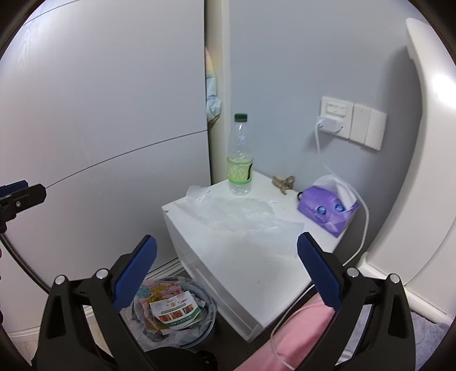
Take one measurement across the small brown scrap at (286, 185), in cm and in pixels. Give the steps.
Actual size ~ 6.1 cm
Opposite edges: (274, 185), (294, 185)
Size in the image = 294 - 274 = 20 px
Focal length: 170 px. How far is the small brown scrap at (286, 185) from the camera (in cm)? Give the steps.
Depth = focal length * actual size / size in the image = 170 * 6.1 / 20 = 51.9 cm
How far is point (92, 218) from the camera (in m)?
0.424
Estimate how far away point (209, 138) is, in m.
0.674
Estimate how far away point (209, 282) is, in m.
0.362
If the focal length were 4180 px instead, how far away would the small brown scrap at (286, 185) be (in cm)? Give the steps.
Depth = focal length * actual size / size in the image = 4180 * 6.1 / 20 = 1274.9 cm
